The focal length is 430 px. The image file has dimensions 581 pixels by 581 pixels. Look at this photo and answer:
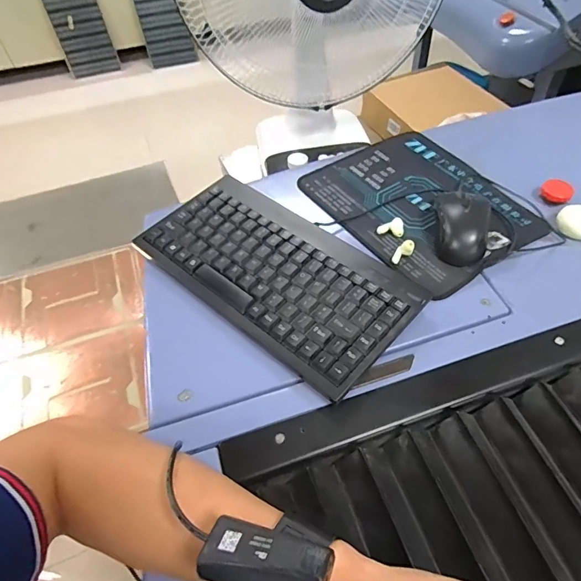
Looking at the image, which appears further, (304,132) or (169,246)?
(304,132)

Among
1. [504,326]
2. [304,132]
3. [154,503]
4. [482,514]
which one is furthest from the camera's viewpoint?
[304,132]

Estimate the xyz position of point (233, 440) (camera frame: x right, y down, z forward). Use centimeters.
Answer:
(-4.6, 12.6, 35.2)

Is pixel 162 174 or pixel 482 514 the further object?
pixel 162 174

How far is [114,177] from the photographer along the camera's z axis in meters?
1.070

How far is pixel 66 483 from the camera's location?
0.273 meters

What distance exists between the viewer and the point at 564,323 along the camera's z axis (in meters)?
0.403

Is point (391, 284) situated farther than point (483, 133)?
No

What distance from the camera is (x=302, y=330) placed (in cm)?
39.3

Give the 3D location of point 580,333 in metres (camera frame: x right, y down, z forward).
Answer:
(0.280, 0.042, 0.393)

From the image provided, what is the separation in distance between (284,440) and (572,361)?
0.277 m

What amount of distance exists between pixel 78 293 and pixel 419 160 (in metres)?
0.613

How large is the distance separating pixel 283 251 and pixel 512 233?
25.9 centimetres

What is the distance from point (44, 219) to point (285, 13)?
2.228 ft

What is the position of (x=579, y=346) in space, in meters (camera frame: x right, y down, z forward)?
(0.275, 0.053, 0.386)

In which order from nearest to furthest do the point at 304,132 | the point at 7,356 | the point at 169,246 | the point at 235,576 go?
the point at 235,576 → the point at 169,246 → the point at 7,356 → the point at 304,132

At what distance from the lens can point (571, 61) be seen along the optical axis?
4.420ft

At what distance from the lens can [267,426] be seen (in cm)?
35.5

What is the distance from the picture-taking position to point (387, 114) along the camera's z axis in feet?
3.666

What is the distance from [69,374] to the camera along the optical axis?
26.77 inches

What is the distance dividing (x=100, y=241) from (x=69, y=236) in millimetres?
66

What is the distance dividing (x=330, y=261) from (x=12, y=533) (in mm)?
325

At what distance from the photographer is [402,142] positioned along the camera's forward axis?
61.2 centimetres
